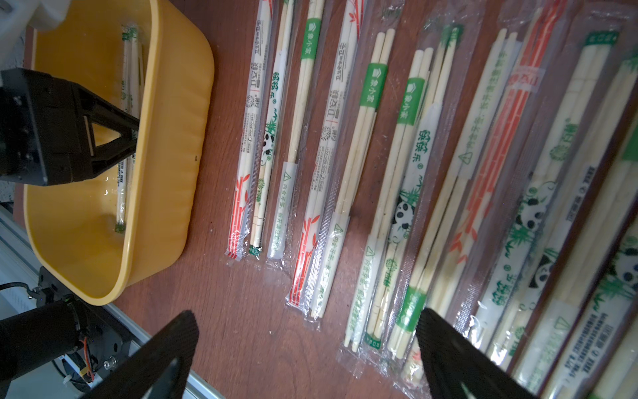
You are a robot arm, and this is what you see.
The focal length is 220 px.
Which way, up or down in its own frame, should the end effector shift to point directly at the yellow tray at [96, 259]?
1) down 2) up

1)

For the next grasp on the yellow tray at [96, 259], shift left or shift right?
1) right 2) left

2)

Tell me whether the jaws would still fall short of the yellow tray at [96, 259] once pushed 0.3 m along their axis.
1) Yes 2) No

2)

